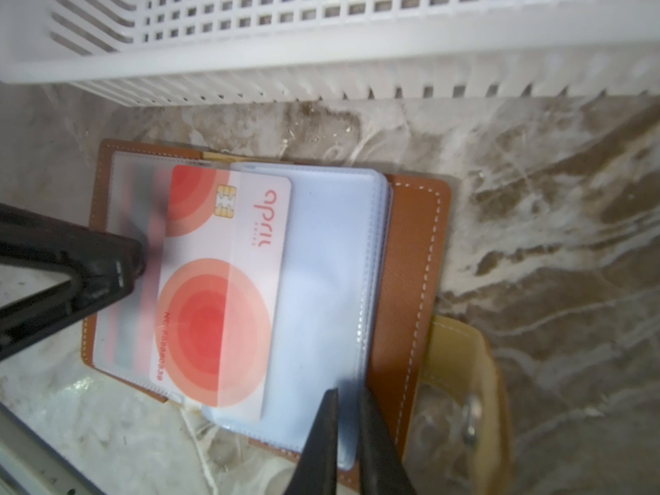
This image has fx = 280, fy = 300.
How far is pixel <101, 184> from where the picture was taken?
Estimated at 13.6 cm.
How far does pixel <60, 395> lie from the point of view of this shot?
About 15.9 cm.
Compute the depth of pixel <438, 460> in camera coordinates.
Depth: 9.1 cm.
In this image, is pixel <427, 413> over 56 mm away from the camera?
Yes
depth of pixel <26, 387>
16.9 cm, roughly.
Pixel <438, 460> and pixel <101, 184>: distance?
About 17.6 cm.
